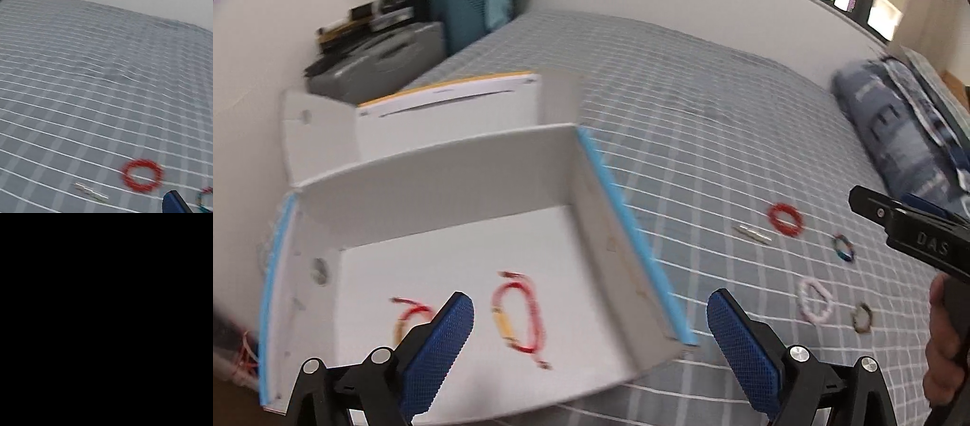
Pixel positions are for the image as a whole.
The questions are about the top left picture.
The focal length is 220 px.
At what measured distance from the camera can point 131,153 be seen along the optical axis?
41.0cm

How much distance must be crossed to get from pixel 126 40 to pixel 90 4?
1.203 ft

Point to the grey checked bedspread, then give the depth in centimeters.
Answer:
(74, 81), 58.5 centimeters

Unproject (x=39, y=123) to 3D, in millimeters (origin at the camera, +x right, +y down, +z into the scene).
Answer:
(-140, 33, 433)

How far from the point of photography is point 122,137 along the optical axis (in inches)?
17.44

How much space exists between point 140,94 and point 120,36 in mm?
386

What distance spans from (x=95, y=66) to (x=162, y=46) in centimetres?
35.8

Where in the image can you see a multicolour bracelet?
(210, 202)

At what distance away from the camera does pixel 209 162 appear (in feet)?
1.38

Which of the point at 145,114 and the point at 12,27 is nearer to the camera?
the point at 145,114

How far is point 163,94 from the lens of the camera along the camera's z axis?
23.99 inches

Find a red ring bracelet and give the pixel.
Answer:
[142,175]

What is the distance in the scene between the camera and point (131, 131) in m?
0.46

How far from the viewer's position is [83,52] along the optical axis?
73.6cm

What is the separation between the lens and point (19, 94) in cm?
50.1

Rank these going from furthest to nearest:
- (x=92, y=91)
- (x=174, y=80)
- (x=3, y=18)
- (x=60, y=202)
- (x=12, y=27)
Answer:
(x=3, y=18) > (x=12, y=27) > (x=174, y=80) > (x=92, y=91) > (x=60, y=202)

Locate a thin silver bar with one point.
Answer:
(91, 191)

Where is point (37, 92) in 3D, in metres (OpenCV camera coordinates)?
(-0.172, -0.038, 0.523)

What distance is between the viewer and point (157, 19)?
1028mm

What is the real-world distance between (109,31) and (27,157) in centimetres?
70.0

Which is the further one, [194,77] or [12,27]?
[12,27]
